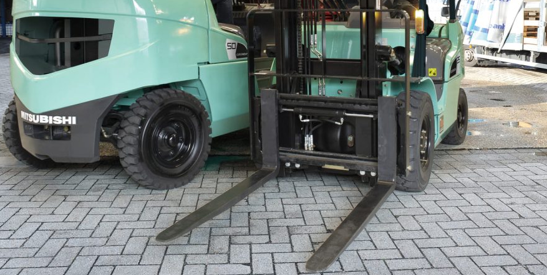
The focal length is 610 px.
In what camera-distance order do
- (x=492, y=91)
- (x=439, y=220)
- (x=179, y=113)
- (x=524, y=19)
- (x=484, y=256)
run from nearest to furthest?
(x=484, y=256)
(x=439, y=220)
(x=179, y=113)
(x=492, y=91)
(x=524, y=19)

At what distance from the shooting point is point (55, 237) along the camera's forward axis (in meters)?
3.94

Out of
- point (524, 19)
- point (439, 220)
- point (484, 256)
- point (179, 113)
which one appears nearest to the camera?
point (484, 256)

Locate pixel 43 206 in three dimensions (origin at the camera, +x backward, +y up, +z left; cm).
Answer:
(-457, -52, 172)

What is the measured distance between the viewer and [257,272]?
3.38m

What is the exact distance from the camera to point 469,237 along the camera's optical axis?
3.86 metres

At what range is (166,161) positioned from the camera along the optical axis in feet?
16.4

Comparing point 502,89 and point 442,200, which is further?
point 502,89

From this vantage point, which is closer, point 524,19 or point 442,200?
point 442,200

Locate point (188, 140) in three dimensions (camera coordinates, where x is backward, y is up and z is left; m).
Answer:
(-5.18, -0.02, 0.72)

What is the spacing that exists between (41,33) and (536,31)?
10960 mm

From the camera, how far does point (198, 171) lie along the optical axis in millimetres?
5217

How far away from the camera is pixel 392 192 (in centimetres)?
466

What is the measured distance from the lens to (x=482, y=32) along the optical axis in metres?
14.7

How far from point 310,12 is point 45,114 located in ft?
7.19

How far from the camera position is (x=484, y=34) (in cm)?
1453

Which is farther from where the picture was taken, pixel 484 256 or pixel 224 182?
pixel 224 182

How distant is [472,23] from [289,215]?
12.4 meters

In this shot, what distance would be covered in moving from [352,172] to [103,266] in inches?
84.9

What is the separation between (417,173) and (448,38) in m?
1.89

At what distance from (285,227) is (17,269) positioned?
1672mm

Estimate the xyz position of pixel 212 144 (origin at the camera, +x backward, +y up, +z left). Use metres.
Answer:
(-6.59, -0.08, 0.65)

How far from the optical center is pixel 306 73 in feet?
16.2
